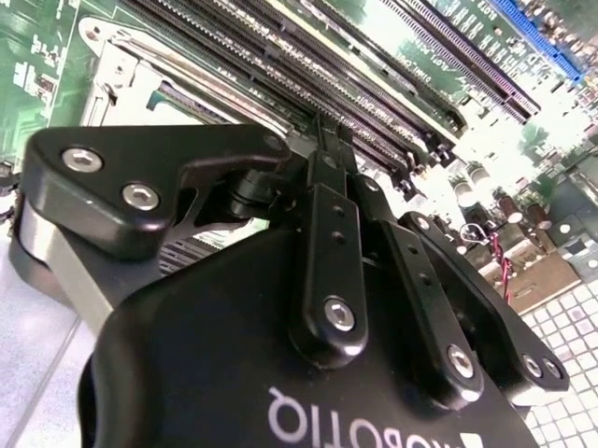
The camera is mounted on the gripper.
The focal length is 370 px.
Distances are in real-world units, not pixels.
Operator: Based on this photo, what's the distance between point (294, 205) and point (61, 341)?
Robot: Around 0.137 m
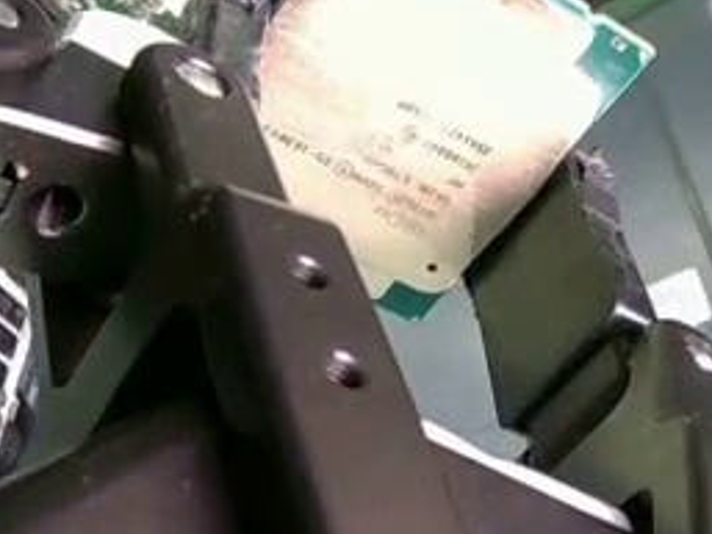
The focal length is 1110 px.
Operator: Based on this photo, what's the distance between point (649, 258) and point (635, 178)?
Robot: Around 0.028 m
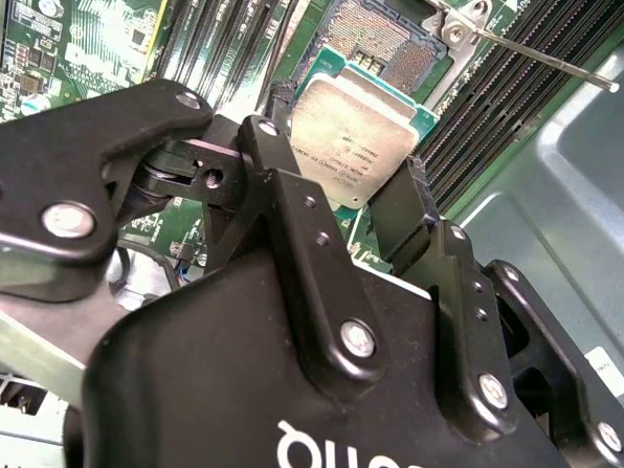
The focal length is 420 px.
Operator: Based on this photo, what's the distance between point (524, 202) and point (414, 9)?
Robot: Around 0.100 m
